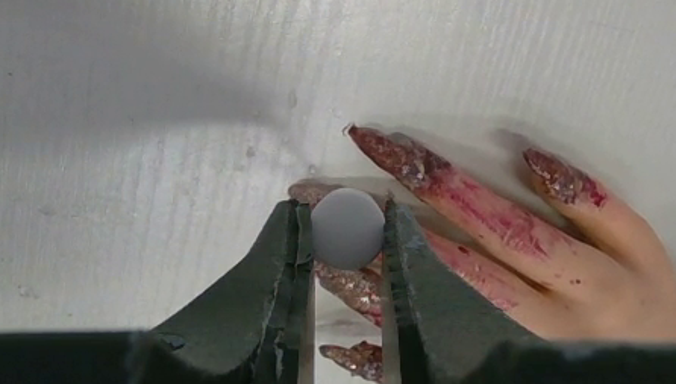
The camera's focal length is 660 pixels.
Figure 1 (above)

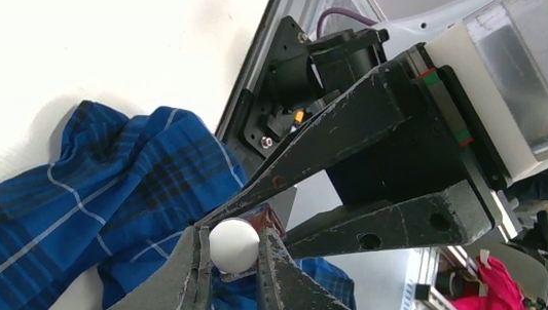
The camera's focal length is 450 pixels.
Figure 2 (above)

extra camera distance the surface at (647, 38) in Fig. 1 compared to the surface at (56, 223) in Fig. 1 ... 5 centimetres.
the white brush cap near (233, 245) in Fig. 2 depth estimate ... 13 centimetres.
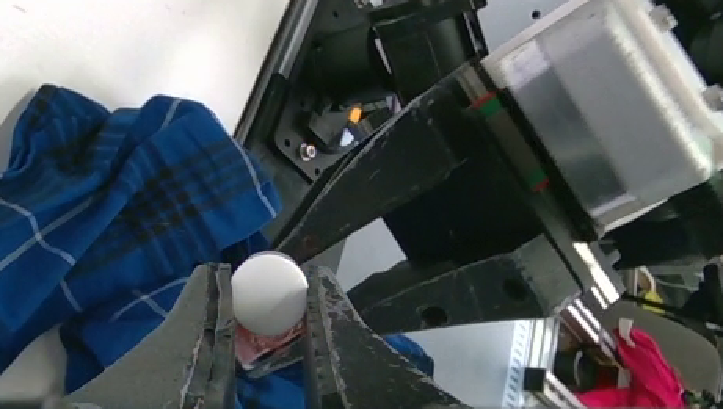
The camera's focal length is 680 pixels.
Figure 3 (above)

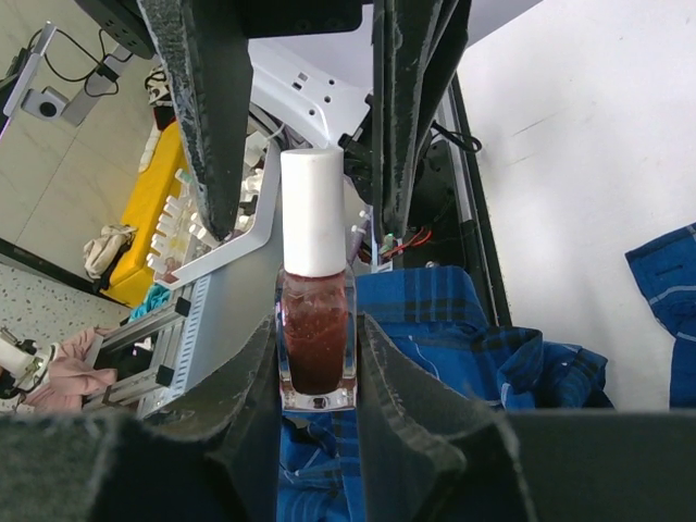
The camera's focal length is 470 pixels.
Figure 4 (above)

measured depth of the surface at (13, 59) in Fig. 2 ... 33 centimetres.
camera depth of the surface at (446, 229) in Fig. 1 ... 21 centimetres.
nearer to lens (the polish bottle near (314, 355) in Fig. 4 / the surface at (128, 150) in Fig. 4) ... The polish bottle near (314, 355) in Fig. 4.
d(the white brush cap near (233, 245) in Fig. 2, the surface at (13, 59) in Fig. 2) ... 29 centimetres.
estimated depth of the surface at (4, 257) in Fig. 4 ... 219 centimetres.
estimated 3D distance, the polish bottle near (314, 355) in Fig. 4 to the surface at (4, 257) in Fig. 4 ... 266 centimetres.
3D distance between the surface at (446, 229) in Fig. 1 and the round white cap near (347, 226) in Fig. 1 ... 8 centimetres.
